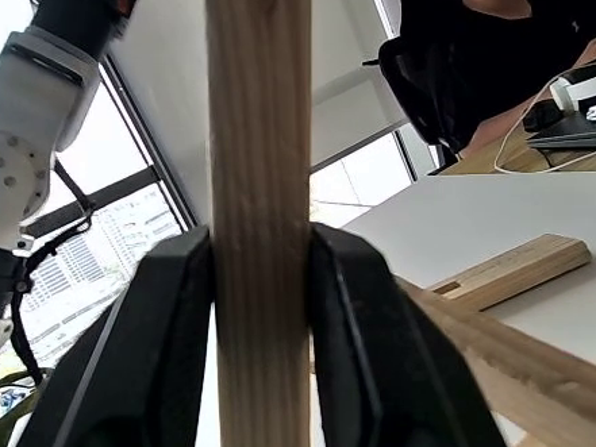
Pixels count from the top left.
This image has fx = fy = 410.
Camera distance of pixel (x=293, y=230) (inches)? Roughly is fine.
3 in
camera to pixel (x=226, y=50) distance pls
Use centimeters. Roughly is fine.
8 cm
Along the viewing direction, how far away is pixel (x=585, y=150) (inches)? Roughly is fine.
22 in
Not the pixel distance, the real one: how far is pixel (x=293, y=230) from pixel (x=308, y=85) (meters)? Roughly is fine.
0.03 m
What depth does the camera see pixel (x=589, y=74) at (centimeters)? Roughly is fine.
65 cm
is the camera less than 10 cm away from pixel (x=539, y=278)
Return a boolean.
false
